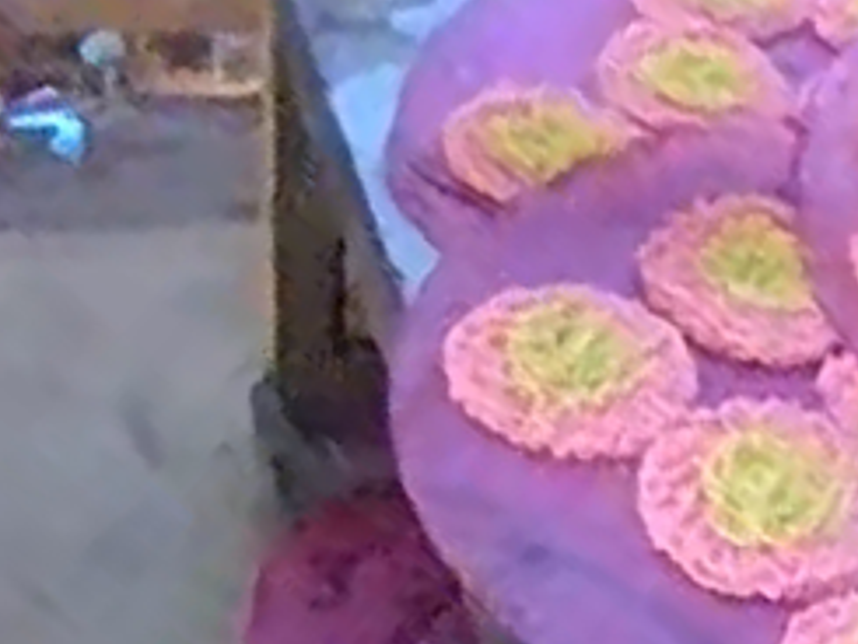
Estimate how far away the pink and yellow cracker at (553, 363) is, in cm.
67.6
